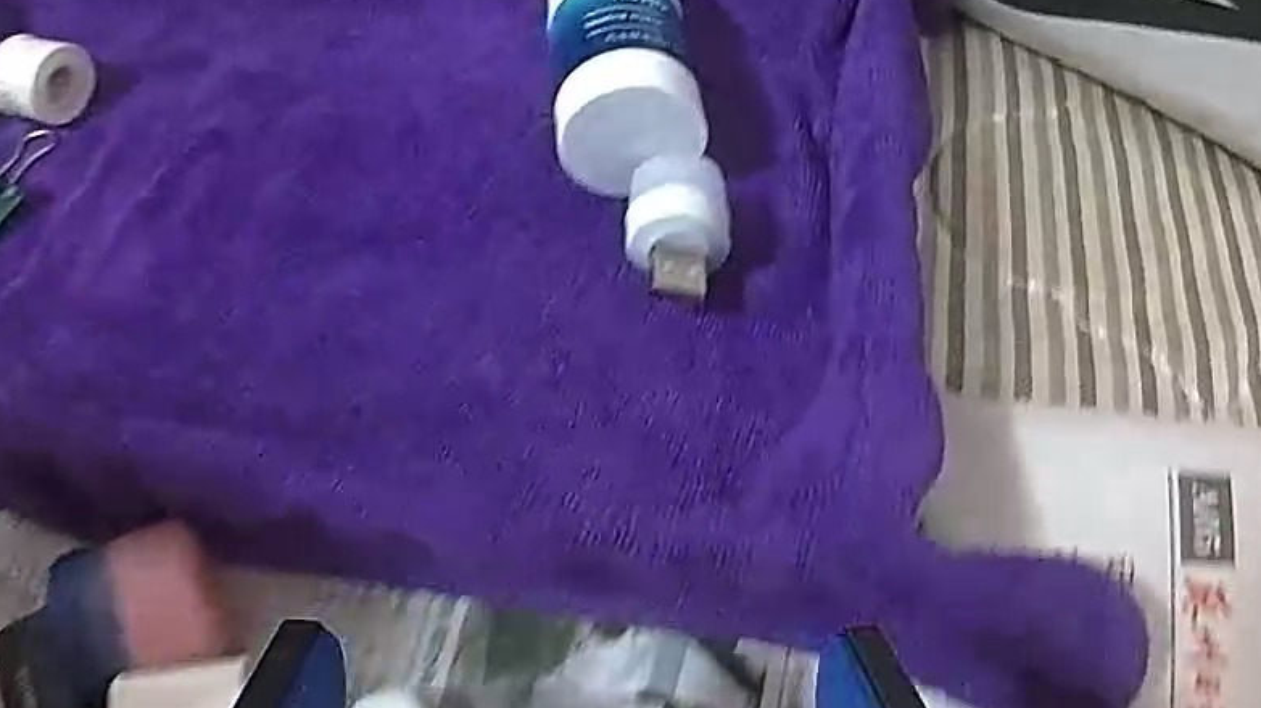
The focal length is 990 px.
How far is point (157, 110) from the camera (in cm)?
29.6
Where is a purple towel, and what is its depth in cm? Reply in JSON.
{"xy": [305, 295], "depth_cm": 24.0}
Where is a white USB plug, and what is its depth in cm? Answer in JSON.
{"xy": [678, 227], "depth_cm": 21.2}
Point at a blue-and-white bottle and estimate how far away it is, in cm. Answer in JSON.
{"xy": [625, 69], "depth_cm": 21.9}
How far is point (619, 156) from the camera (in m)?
0.23
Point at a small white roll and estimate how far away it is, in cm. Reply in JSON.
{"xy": [39, 79], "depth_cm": 28.4}
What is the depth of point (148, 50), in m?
0.32
